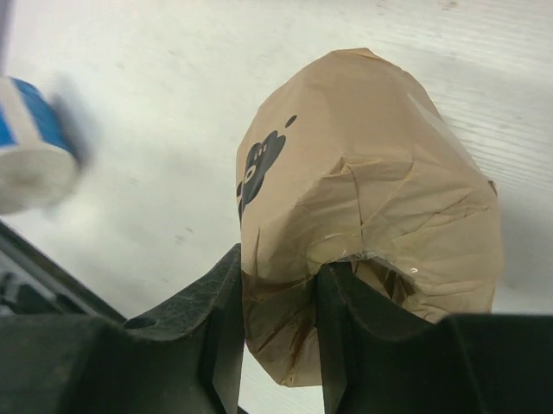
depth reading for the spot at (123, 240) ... 393 mm.
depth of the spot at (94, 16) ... 404 mm.
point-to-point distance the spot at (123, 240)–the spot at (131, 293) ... 56 mm.
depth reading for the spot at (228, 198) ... 324 mm.
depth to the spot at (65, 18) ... 430 mm.
